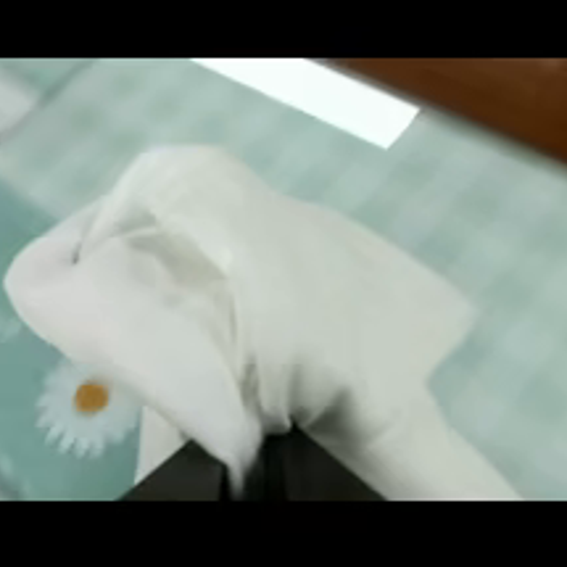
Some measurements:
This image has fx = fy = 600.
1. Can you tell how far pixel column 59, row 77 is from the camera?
about 31.8 in
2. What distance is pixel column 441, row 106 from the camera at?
about 27.0 in
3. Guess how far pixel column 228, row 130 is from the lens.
about 28.3 in
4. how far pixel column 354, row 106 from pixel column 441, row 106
about 3.7 in
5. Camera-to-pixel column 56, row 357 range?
about 24.7 in
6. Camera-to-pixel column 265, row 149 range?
about 27.5 in
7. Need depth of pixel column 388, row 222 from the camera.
about 24.7 in
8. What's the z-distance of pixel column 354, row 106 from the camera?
about 27.6 in
